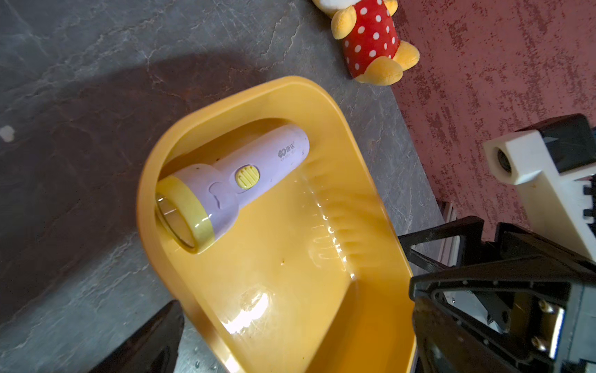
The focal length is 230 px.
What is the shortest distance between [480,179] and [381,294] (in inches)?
15.74

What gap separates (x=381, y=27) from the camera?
28.2 centimetres

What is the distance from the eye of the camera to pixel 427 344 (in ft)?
0.288

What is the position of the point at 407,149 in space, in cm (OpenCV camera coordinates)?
(20.5, -6.5, 43.6)

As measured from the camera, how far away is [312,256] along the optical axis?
0.233 m

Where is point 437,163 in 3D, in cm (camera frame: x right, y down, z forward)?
(31.3, -4.8, 52.2)

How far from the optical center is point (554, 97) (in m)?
0.360

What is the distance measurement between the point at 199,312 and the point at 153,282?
0.065 metres

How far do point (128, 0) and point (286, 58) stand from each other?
14.2 centimetres

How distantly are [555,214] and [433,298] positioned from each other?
0.092 meters

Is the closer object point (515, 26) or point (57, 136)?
point (57, 136)

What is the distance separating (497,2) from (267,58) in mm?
371

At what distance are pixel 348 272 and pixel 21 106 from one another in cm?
27.7

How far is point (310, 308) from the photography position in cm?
22.4

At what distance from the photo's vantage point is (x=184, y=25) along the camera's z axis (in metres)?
0.181

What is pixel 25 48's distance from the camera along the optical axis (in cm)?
12.2

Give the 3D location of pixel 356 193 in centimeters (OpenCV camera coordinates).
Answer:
(5.5, 0.6, 21.8)

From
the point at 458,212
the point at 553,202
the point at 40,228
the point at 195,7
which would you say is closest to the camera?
the point at 40,228

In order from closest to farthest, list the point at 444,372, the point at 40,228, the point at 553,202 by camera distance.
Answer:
the point at 444,372
the point at 40,228
the point at 553,202

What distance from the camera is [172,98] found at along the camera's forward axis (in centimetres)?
16.8

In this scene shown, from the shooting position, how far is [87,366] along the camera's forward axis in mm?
124

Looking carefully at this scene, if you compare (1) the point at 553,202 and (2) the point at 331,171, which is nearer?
(1) the point at 553,202
